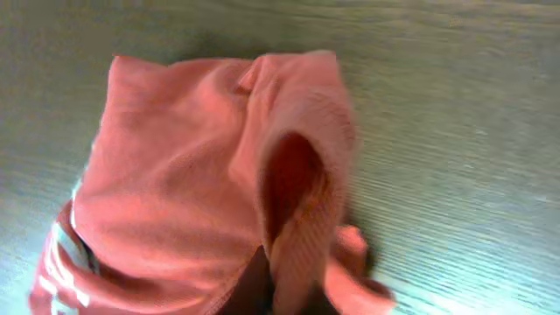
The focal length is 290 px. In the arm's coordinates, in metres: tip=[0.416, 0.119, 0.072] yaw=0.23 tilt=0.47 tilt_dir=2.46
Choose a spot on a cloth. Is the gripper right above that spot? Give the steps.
Cloth: at (201, 214)
Going straight down, the gripper lands at: (317, 207)
Error right in the picture ≈ -0.038 m
Error up in the picture ≈ 0.009 m (as if seen from straight overhead; perspective puts the point's pixel below the landing spot)
Picture right, in the arm's axes = (cos(yaw), sin(yaw)) = (cos(0.23), sin(0.23)) = (0.974, 0.228)
Picture up, in the arm's axes = (-sin(yaw), cos(yaw)) = (-0.228, 0.974)
Move = error right * picture right + error up * picture up = -0.038 * (0.974, 0.228) + 0.009 * (-0.228, 0.974) = (-0.039, 0.000) m
Target = tip + move = (0.416, 0.119) + (-0.039, 0.000) = (0.377, 0.119) m
Distance to move = sqrt((-0.039)^2 + 0.000^2) = 0.039 m
Lined up (within 0.02 m)? 0.039 >= 0.02, so no
